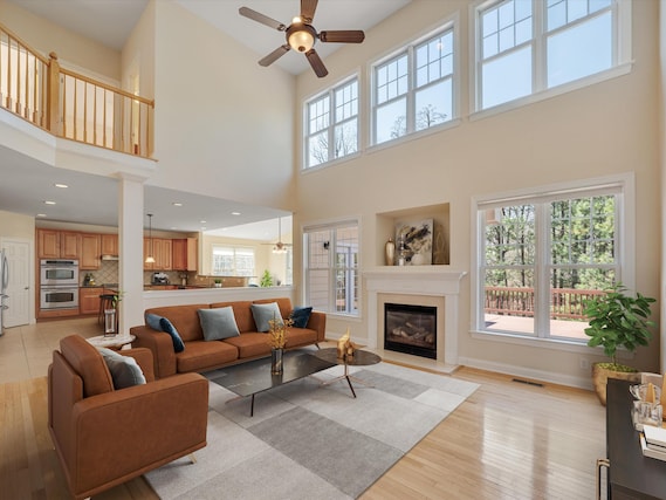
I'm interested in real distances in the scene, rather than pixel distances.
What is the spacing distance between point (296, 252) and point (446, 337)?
11.5 feet

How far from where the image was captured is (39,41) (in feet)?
18.3

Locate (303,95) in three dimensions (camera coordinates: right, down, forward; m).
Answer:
(-0.62, -3.29, 6.90)

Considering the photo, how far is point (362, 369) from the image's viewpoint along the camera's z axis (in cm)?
432

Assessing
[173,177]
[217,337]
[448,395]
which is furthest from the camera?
[173,177]

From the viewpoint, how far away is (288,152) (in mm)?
6876

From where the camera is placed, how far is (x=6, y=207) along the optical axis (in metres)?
6.36

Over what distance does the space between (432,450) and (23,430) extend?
3.32 meters

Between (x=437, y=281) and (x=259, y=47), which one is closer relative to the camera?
(x=437, y=281)

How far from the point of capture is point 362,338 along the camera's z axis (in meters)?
5.77

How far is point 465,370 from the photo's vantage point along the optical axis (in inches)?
170

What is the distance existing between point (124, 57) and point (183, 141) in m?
2.95

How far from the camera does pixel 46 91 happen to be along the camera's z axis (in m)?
4.08

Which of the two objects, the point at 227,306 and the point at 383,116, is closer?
the point at 227,306

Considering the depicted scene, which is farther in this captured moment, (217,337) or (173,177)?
(173,177)

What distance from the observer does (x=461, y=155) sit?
4.60 meters

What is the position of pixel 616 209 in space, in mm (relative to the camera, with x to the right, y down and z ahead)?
(3087, -447, 3586)

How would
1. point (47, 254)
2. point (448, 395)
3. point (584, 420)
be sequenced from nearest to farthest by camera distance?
point (584, 420), point (448, 395), point (47, 254)

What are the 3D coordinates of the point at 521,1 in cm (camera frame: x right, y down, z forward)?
(244, -321, 424)

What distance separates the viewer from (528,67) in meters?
4.15

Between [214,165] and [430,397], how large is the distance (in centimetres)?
479

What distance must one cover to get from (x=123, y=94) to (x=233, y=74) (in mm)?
2037

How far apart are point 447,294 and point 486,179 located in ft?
5.42
